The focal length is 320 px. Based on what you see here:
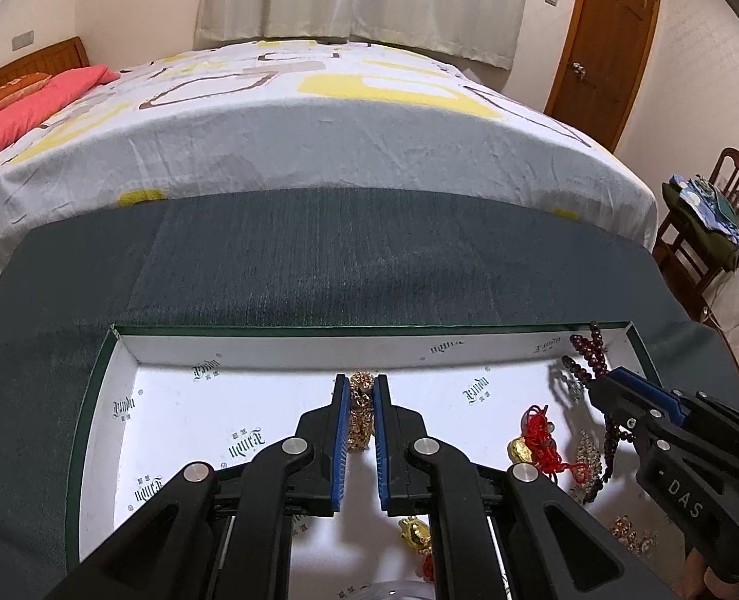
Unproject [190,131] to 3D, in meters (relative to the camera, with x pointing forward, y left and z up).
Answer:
(0.274, 0.196, 0.189)

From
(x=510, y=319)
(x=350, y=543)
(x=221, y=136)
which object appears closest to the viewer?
(x=350, y=543)

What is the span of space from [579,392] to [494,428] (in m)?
0.076

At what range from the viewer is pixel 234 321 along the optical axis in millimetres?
196

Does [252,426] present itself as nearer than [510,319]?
Yes

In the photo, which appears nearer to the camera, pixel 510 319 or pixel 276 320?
pixel 276 320

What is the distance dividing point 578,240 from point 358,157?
286 mm

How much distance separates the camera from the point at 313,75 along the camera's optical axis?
40.9cm

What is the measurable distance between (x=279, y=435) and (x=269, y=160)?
28.1 cm

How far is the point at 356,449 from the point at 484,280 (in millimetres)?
176

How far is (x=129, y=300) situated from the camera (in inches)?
7.60

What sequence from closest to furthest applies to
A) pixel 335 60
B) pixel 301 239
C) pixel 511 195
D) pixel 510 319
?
pixel 510 319, pixel 301 239, pixel 511 195, pixel 335 60

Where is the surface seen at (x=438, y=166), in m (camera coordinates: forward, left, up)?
(0.332, -0.078, 0.151)

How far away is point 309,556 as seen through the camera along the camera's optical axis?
10.2cm

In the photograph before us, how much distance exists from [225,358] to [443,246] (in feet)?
0.664

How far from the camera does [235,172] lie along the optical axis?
0.306 m

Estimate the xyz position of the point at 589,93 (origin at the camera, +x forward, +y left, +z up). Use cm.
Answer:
(139.6, -148.8, 139.6)

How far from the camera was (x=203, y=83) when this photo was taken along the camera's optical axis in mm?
409

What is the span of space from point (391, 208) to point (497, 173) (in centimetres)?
15.3

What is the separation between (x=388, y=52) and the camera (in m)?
1.014

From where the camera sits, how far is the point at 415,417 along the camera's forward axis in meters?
0.091

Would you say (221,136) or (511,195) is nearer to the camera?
(221,136)

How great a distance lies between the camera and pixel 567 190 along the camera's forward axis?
1.186 ft
